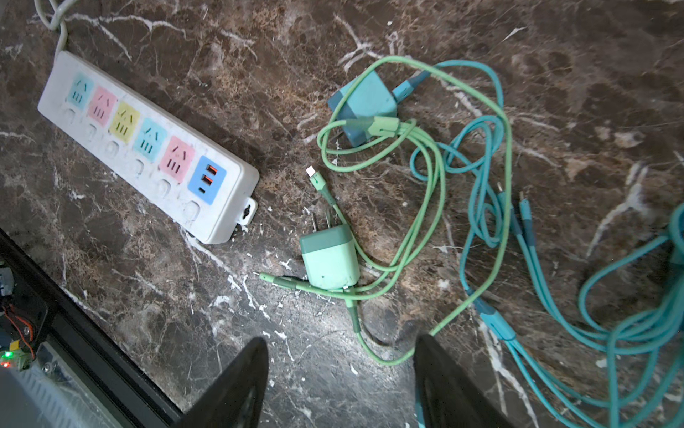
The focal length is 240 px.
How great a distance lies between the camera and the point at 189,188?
22.8 cm

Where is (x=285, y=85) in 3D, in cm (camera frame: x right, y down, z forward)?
(-5.6, -12.0, 24.2)

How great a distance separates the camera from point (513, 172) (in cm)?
18.8

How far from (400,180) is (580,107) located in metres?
0.14

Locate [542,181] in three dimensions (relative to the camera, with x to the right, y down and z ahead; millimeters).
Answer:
(154, -22, 182)

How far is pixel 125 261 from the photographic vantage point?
28.4 cm

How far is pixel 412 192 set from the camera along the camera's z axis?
20.6cm

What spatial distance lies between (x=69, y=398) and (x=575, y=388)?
518 mm

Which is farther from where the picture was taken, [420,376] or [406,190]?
[406,190]

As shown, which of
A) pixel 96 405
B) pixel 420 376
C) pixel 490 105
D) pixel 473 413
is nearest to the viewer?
pixel 473 413

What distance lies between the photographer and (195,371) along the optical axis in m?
0.25

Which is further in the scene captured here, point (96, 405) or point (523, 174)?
point (96, 405)

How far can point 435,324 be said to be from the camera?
19.5cm

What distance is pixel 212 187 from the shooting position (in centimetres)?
22.0

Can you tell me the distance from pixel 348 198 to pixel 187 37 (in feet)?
0.87

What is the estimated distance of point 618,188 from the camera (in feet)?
0.56

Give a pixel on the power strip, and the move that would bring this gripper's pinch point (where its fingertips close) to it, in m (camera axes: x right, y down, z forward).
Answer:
[145, 145], offset (-0.201, -0.115, 0.149)

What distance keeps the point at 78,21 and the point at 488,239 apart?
55.8 cm
